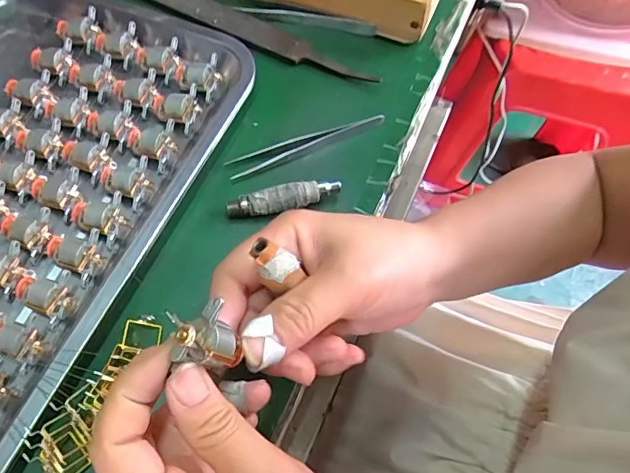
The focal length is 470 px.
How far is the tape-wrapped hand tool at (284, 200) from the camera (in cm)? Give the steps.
Edge pixels: (226, 213), (341, 184)
Real size parallel to the image plane ≈ 7.4 cm
Size in pixels = √((341 − 226)² + (213 − 184)²) = 119 px
Distance from the camera = focal length × real size / size in pixels = 470 × 7.4 / 119 = 29.2 cm
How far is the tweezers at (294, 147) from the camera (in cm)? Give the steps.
Edge pixels: (229, 176), (384, 120)
Real size parallel to the image plane ≈ 11.0 cm
Size in pixels = √((384 − 229)² + (176 − 120)²) = 165 px
Distance from the camera = focal length × real size / size in pixels = 470 × 11.0 / 165 = 31.3 cm
